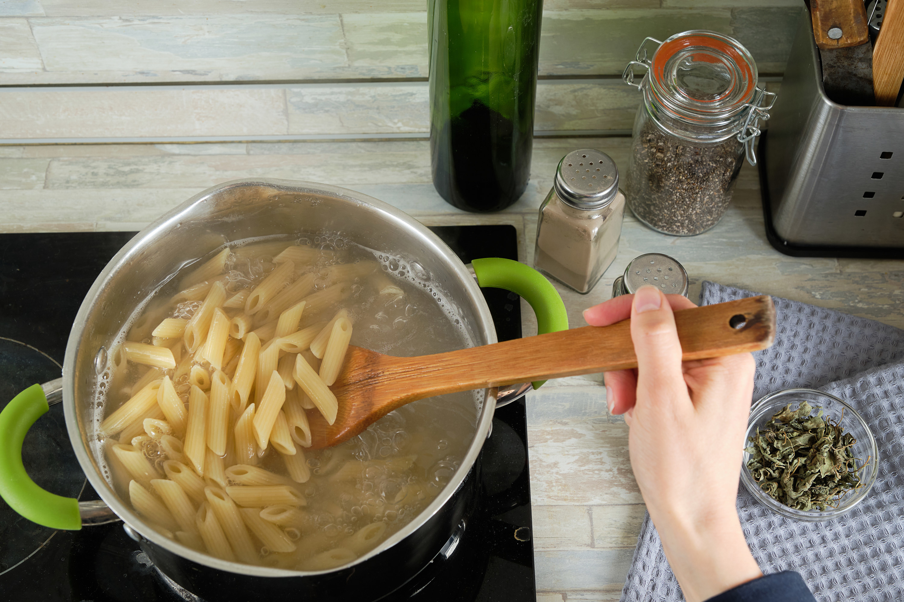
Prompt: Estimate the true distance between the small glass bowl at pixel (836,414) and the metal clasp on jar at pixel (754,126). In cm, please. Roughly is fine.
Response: ~18 centimetres.

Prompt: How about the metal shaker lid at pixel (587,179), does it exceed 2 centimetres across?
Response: Yep.

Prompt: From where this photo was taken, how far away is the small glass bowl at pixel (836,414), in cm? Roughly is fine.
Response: ~64 centimetres.

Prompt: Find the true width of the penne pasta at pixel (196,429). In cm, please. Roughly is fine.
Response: ~1 centimetre.

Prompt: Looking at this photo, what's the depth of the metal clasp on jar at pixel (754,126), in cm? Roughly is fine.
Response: ~66 centimetres.

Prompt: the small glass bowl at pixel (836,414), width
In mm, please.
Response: ~78 millimetres.

